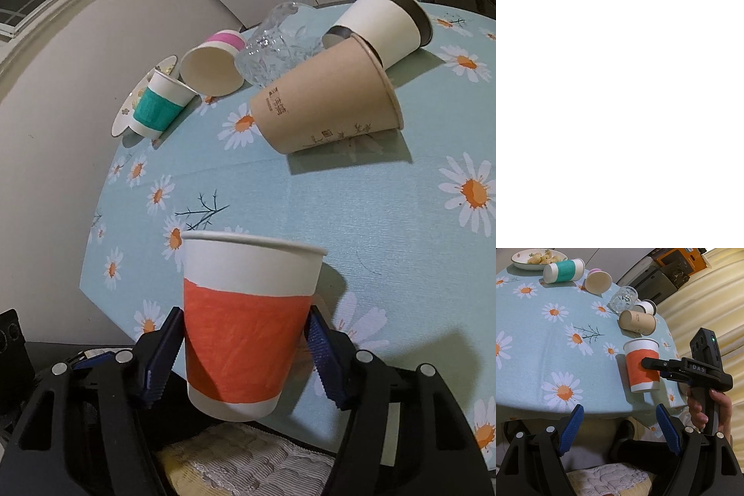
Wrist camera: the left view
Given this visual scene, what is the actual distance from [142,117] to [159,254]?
195mm

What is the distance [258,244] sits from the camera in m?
0.087

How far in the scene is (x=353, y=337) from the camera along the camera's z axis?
0.120 m

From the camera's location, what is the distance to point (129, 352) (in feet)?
0.240

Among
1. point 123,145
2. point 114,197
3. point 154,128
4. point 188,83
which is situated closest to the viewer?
point 188,83

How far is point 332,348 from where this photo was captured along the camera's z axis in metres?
0.082

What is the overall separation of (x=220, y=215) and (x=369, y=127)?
5.41 inches

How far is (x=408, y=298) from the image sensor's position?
10.7cm

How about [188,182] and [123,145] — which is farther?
[123,145]

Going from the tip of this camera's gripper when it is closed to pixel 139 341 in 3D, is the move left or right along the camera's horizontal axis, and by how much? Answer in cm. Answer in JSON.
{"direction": "left", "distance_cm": 4.3}

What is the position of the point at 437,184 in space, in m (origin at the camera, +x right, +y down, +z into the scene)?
(0.118, -0.041, 0.106)

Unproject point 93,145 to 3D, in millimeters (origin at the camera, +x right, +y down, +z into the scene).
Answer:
(-493, -338, 583)

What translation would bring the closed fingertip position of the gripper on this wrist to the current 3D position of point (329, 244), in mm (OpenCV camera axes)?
(53, -42, 13)

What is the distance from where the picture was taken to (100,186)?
0.630 metres

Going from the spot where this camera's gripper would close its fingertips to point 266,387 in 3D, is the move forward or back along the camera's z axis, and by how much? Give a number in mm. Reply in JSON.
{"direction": "back", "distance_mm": 31}

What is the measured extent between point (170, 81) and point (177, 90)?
1.7cm

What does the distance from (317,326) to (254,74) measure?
20.3 cm

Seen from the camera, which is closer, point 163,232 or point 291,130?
point 291,130

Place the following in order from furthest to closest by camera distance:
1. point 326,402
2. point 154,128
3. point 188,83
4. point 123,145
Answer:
1. point 123,145
2. point 154,128
3. point 188,83
4. point 326,402

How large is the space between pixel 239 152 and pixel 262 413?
0.205 m

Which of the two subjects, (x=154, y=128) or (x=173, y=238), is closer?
(x=173, y=238)

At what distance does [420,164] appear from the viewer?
0.375ft

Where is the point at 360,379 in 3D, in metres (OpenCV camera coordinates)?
(0.040, 0.046, 0.067)

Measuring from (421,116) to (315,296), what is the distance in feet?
0.504

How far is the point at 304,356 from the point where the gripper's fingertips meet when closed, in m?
0.047

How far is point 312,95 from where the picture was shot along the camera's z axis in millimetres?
110

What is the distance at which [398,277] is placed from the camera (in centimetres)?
11.3
